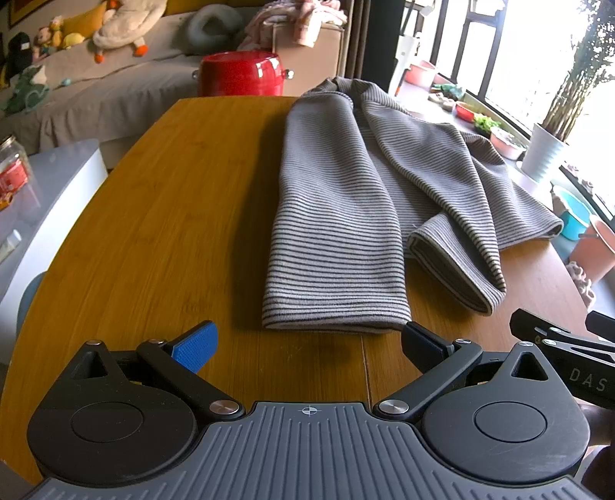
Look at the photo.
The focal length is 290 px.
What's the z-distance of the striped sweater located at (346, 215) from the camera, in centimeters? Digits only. 21.8
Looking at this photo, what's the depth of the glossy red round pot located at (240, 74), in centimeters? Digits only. 63.6
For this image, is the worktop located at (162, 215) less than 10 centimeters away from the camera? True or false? false
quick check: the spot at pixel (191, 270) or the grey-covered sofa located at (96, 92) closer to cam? spot at pixel (191, 270)
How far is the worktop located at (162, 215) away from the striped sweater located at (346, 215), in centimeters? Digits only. 16.2
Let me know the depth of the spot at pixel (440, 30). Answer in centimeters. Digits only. 270.6
